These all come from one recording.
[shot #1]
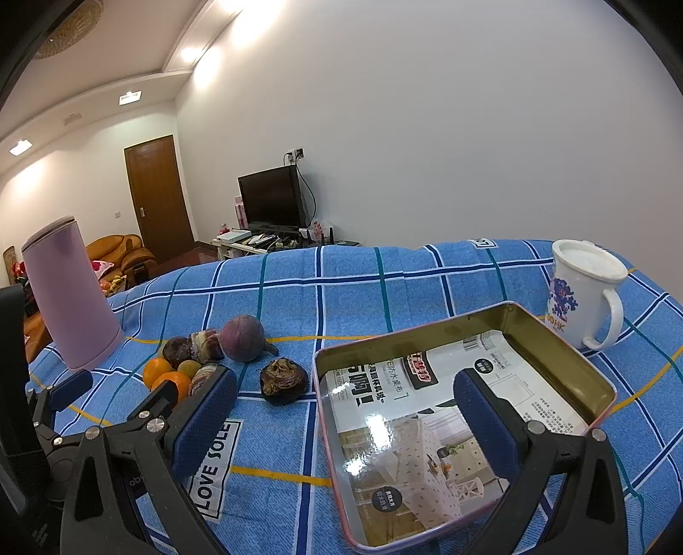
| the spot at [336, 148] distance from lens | 142.9 cm |
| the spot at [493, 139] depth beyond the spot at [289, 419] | 65.8 cm |
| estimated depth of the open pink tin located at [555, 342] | 16.9 cm |
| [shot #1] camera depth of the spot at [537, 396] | 16.7 cm |
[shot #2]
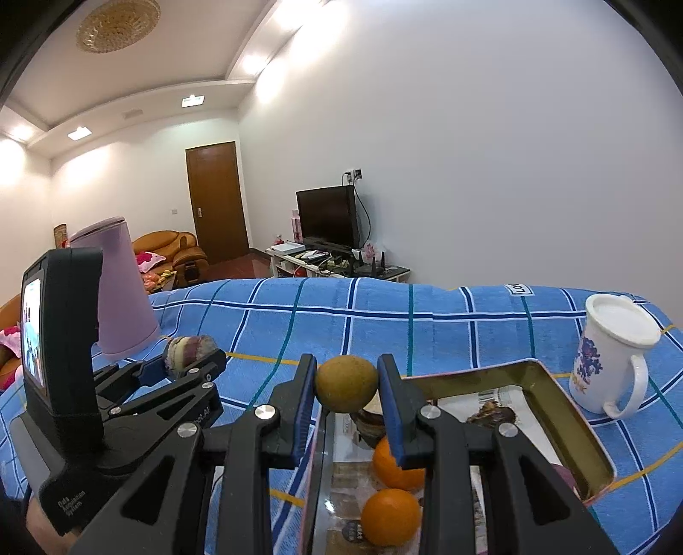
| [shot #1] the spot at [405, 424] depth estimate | 17.7 cm |
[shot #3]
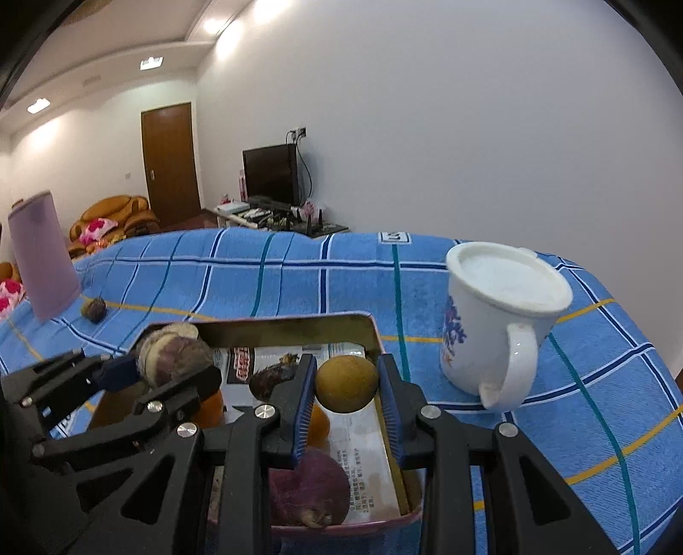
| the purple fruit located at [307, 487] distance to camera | 8.7 cm |
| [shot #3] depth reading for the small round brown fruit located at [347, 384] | 10.2 cm |
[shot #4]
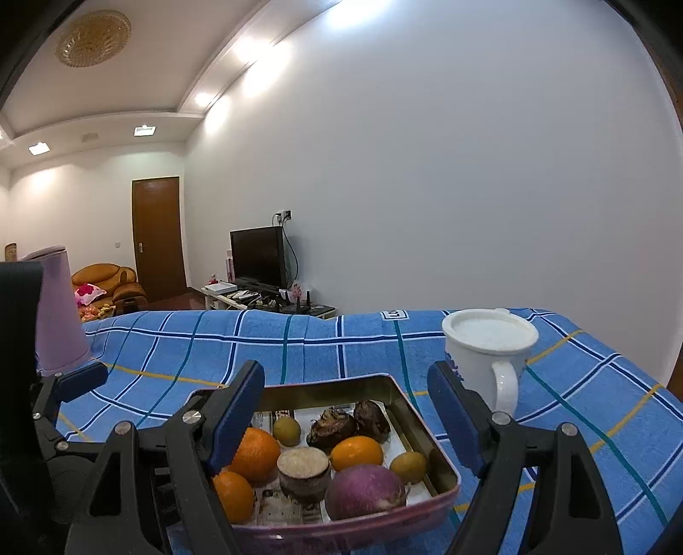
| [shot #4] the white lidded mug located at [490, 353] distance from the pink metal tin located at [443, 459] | 9.4 cm |
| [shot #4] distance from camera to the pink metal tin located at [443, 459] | 13.9 cm |
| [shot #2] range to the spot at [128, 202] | 290.8 cm |
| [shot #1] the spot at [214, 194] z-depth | 279.8 cm |
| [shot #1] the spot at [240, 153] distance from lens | 209.8 cm |
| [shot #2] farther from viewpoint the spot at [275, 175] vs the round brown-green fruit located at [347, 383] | the spot at [275, 175] |
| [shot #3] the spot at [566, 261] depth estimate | 25.7 cm |
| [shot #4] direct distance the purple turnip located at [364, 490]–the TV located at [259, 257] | 198.6 cm |
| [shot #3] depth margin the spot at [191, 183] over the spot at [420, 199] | 240.6 cm |
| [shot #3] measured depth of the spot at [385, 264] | 27.5 cm |
